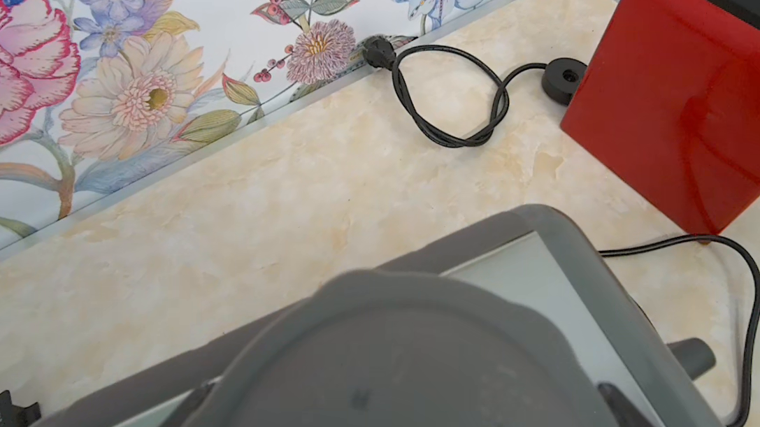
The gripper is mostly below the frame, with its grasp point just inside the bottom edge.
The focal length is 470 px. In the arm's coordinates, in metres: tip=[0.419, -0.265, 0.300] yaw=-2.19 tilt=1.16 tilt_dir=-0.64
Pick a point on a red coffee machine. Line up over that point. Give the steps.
Red coffee machine: at (733, 67)
Where the gripper would land: (408, 414)
Offset right in the picture ~ 0.259 m
Offset up in the picture ~ 0.256 m
Picture right, in the arm's axes = (cos(yaw), sin(yaw)) = (cos(-2.19), sin(-2.19)) = (-0.580, -0.814)
Picture up, in the arm's axes = (-sin(yaw), cos(yaw)) = (0.814, -0.580)
Move = offset right * picture right + offset up * picture up = 0.259 * (-0.580, -0.814) + 0.256 * (0.814, -0.580) = (0.058, -0.359) m
Goal = tip + move = (0.419, -0.265) + (0.058, -0.359) = (0.477, -0.624) m
Distance to move = sqrt(0.058**2 + (-0.359)**2) = 0.364 m
Lined up before moving (within 0.02 m)? 0.364 >= 0.02, so no
